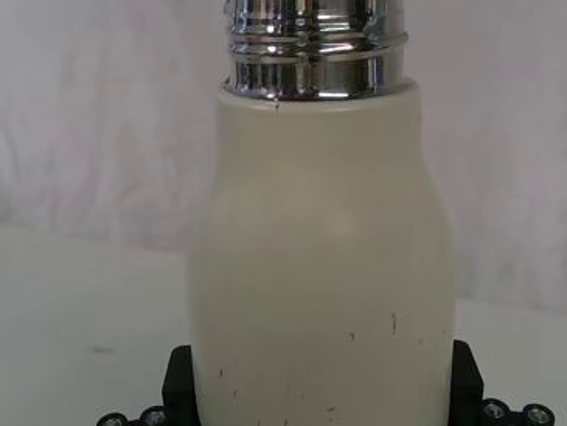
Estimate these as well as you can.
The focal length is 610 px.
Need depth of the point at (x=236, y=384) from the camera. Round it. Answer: Approximately 0.14 m
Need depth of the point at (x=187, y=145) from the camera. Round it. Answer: Approximately 0.62 m
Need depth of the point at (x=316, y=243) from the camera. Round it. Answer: Approximately 0.12 m
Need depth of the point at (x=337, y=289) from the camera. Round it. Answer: Approximately 0.13 m
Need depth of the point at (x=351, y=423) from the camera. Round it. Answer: Approximately 0.14 m
